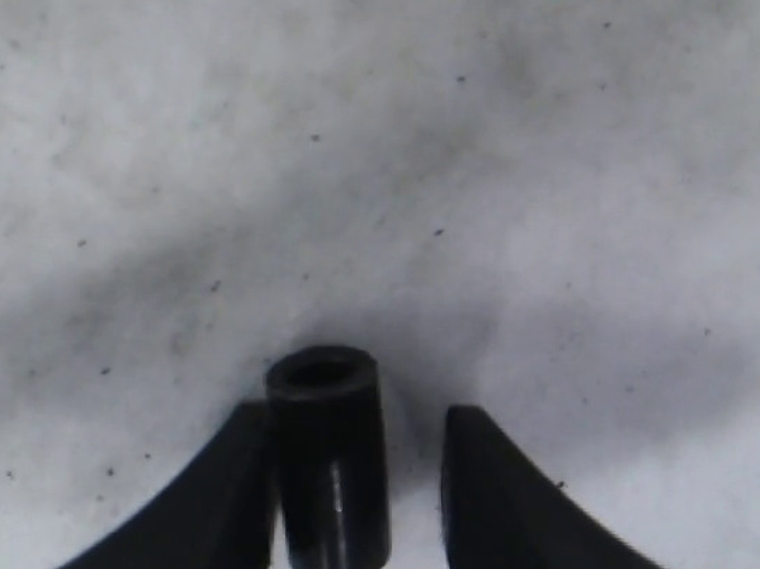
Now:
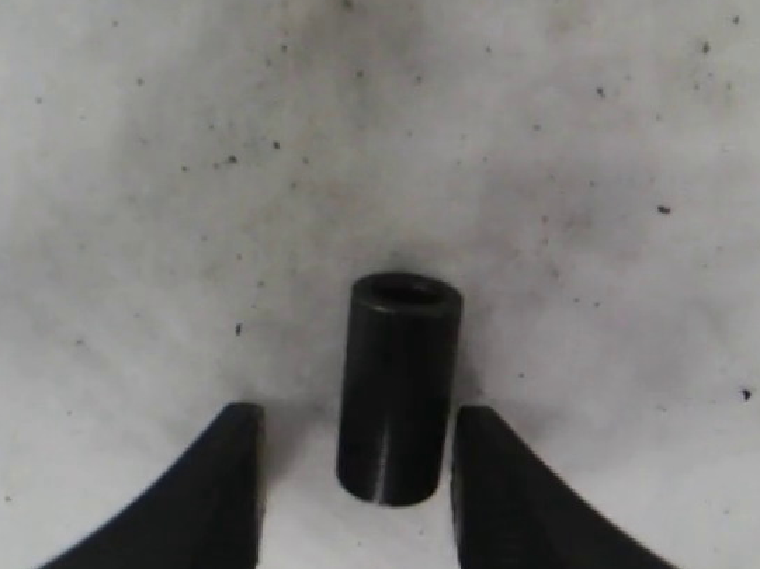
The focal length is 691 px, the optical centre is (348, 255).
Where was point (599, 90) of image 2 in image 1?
[15, 474]
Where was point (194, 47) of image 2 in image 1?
out of view
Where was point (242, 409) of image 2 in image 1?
on the gripper
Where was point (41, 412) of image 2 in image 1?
out of view
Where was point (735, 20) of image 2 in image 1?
[151, 455]
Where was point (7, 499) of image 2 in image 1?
out of view
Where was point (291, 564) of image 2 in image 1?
out of view
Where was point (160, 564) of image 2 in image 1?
on the gripper
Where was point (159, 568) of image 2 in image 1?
on the gripper
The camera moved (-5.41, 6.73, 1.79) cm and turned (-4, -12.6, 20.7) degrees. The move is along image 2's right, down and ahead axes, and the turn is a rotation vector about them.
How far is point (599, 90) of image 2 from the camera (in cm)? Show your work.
Match in image 1: (15, 474)
Lens distortion: small
Corrected for the turn = (15, 474) rotated by (4, 12.6, -20.7) degrees = (269, 479)
Shift in y = 479 - 90 = 389 px
Pixels from centre = 479 - 255 = 224 px
Depth = (focal length * move down - pixels from centre * move ahead) / shift = (691 * 6.73 - 224 * 1.79) / 389 = (4650.43 - 400.96) / 389 = 4249.47 / 389 = 10.9 cm
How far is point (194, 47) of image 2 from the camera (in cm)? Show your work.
Match in image 1: out of view, so can't triangulate
Estimated depth ~ 10.7 cm
